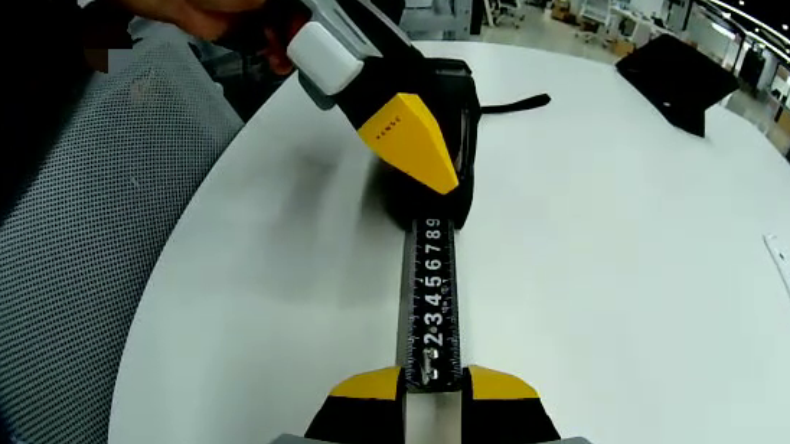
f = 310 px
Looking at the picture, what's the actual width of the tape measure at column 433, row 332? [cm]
About 2.1 cm across.

